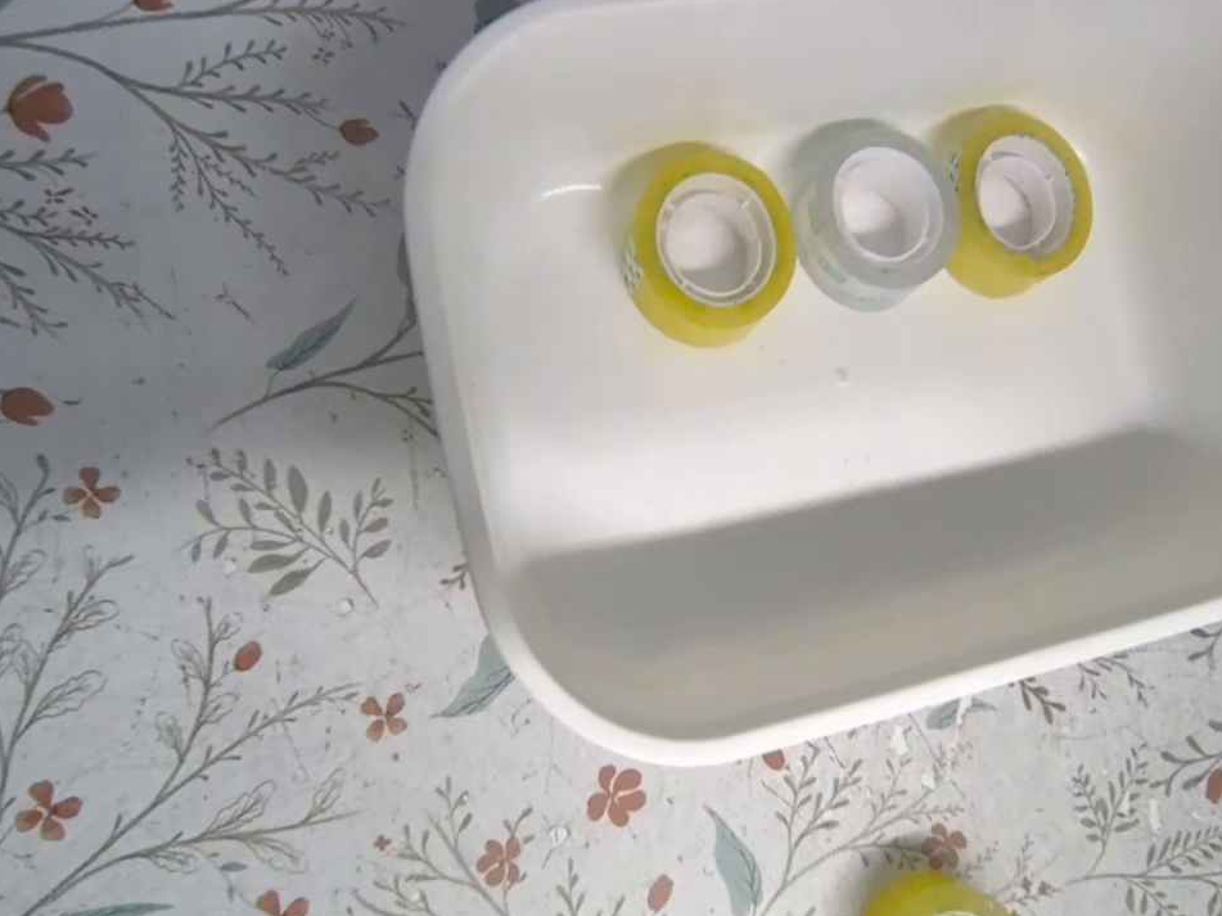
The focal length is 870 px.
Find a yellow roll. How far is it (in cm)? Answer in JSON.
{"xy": [709, 249], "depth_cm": 26.1}
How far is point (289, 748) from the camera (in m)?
0.23
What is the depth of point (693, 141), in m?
0.26
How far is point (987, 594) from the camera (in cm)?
26.4
